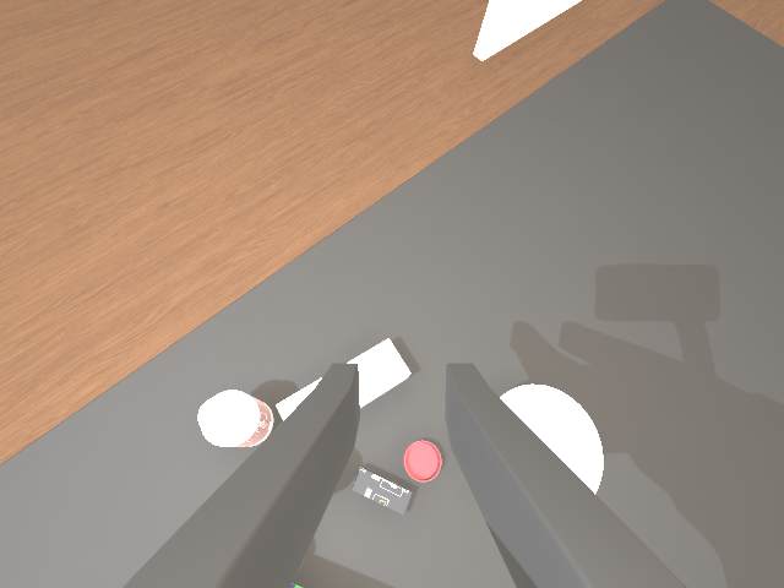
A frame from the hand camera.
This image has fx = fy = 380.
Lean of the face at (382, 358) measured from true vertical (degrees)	90
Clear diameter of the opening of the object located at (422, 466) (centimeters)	4
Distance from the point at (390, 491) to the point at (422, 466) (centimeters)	5
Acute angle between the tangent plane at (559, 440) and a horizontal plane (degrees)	1
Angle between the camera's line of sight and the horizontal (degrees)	67
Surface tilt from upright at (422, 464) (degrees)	90
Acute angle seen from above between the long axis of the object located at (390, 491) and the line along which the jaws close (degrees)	23
